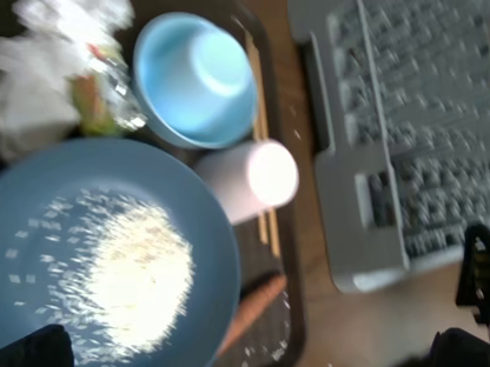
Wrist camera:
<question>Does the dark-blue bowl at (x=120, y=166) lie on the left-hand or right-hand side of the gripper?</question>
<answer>left</answer>
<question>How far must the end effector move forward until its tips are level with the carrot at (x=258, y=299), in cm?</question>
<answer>~22.8 cm</answer>
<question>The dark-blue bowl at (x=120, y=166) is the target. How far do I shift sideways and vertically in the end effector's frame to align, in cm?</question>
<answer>left by 10.7 cm, down by 3.1 cm</answer>
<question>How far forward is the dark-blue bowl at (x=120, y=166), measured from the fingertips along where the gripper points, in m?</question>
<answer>~0.226 m</answer>
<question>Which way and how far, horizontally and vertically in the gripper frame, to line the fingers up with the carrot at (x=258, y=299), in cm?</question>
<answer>right by 0.6 cm, down by 16.9 cm</answer>
